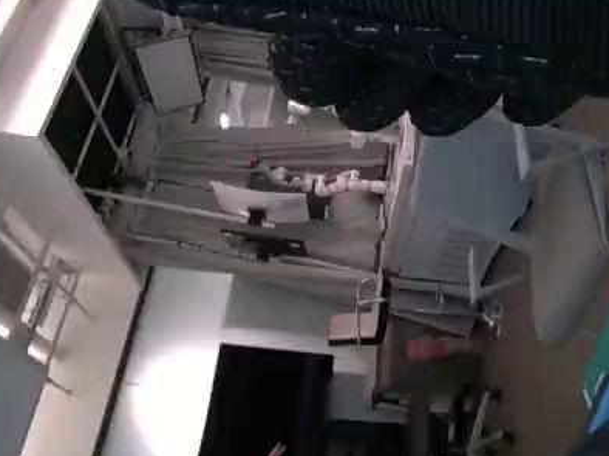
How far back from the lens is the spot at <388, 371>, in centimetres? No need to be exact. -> 334 cm or so.
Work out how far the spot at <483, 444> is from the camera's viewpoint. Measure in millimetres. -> It's 2697 mm away.
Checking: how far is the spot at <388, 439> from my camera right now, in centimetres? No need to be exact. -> 344 cm from the camera.
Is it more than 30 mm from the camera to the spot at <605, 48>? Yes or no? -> Yes.
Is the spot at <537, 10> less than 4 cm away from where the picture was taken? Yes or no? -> No.
